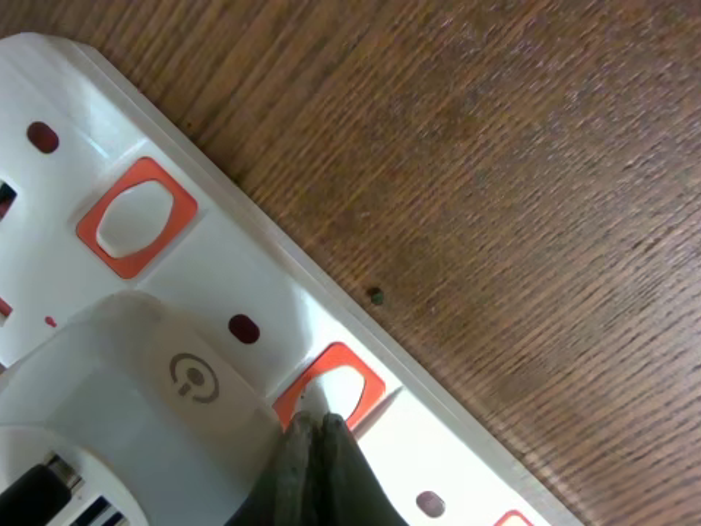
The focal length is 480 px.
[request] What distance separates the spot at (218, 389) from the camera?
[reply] Approx. 7.8 cm
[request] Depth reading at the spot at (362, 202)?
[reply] Approx. 11.2 cm
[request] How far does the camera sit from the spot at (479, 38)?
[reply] Approx. 9.9 cm
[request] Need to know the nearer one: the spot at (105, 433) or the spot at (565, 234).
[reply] The spot at (105, 433)
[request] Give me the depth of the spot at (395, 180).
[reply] Approx. 11.0 cm
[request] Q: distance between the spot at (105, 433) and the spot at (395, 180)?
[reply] Approx. 7.7 cm
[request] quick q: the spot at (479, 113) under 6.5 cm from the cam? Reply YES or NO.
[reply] NO
